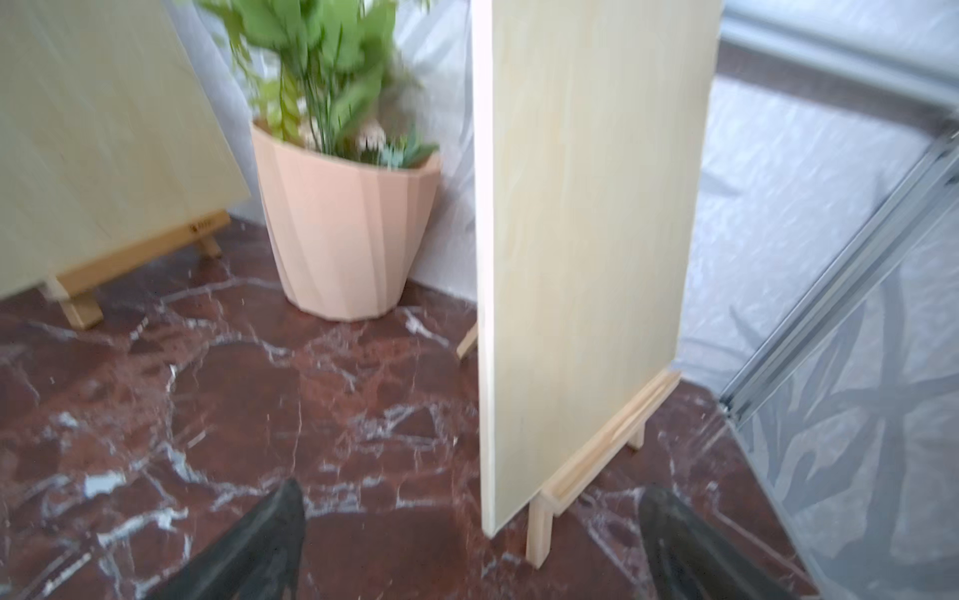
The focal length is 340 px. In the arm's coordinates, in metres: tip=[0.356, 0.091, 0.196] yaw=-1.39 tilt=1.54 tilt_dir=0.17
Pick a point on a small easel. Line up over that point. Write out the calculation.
Small easel: at (88, 271)
Where the gripper would land: below the picture
Offset right in the picture ≈ -0.331 m
Offset up in the picture ≈ 0.217 m
Picture right, in the arm's axes = (cos(yaw), sin(yaw)) = (cos(-1.39), sin(-1.39)) = (0.180, -0.984)
Picture up, in the arm's axes = (-sin(yaw), cos(yaw)) = (0.984, 0.180)
Move = offset right × picture right + offset up × picture up = -0.331 × (0.180, -0.984) + 0.217 × (0.984, 0.180) = (0.154, 0.365) m
Goal = tip + move = (0.356, 0.091) + (0.154, 0.365) = (0.510, 0.456) m
Distance to move = √(0.154² + 0.365²) = 0.396 m
Lined up to begin with (within 0.02 m)? 0.396 ≥ 0.02, so no
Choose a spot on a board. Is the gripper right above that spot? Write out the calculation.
Board: at (594, 76)
Where the gripper would land: below the picture
Offset right in the picture ≈ 0.040 m
Offset up in the picture ≈ 0.148 m
Picture right, in the arm's axes = (cos(yaw), sin(yaw)) = (cos(-1.39), sin(-1.39)) = (0.180, -0.984)
Picture up, in the arm's axes = (-sin(yaw), cos(yaw)) = (0.984, 0.180)
Move = offset right × picture right + offset up × picture up = 0.040 × (0.180, -0.984) + 0.148 × (0.984, 0.180) = (0.153, -0.013) m
Goal = tip + move = (0.356, 0.091) + (0.153, -0.013) = (0.509, 0.078) m
Distance to move = √(0.153² + (-0.013)²) = 0.154 m
Lined up (within 0.02 m)? 0.154 ≥ 0.02, so no
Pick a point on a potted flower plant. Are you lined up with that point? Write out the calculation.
Potted flower plant: at (347, 184)
Where the gripper would land: below the picture
Offset right in the picture ≈ -0.117 m
Offset up in the picture ≈ 0.259 m
Picture right, in the arm's axes = (cos(yaw), sin(yaw)) = (cos(-1.39), sin(-1.39)) = (0.180, -0.984)
Picture up, in the arm's axes = (-sin(yaw), cos(yaw)) = (0.984, 0.180)
Move = offset right × picture right + offset up × picture up = -0.117 × (0.180, -0.984) + 0.259 × (0.984, 0.180) = (0.234, 0.162) m
Goal = tip + move = (0.356, 0.091) + (0.234, 0.162) = (0.590, 0.253) m
Distance to move = √(0.234² + 0.162²) = 0.285 m
Lined up (within 0.02 m)? 0.285 ≥ 0.02, so no
